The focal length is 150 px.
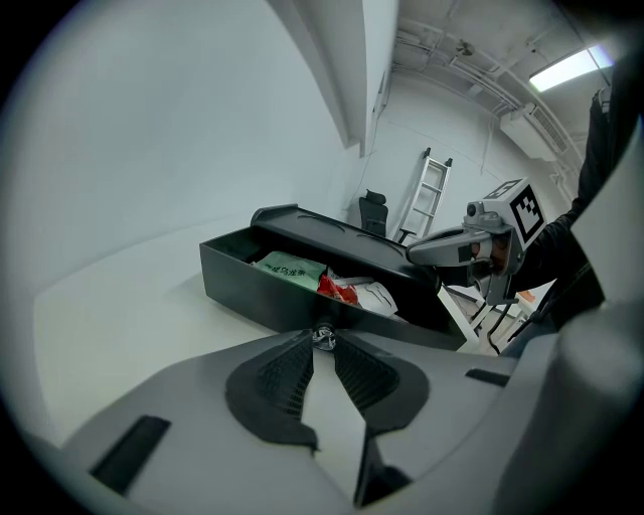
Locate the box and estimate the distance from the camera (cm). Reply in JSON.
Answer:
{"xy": [256, 286], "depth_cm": 12.1}

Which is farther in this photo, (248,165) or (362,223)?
(362,223)

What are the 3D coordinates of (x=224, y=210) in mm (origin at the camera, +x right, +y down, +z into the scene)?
(-253, -123, 348)

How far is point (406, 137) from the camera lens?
5.709 feet

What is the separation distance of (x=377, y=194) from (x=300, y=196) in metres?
1.73

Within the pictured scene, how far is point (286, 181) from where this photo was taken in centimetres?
59.7

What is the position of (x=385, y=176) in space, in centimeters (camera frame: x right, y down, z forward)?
(96.4, -122.6, 202.5)

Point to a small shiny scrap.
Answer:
(323, 338)

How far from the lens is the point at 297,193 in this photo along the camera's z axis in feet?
2.48

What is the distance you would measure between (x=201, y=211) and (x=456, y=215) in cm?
295.6

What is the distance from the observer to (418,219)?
6.896 feet

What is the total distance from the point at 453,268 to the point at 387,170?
2385 mm

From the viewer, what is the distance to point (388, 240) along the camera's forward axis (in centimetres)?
27.0

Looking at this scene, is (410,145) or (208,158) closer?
(208,158)

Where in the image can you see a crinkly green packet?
[291,269]

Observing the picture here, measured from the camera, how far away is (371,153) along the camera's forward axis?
1.94m

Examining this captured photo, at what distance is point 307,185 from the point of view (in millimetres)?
837

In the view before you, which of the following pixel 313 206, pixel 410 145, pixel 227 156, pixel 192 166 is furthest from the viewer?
pixel 410 145

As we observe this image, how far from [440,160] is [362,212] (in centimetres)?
152.3

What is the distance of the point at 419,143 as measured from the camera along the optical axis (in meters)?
1.72
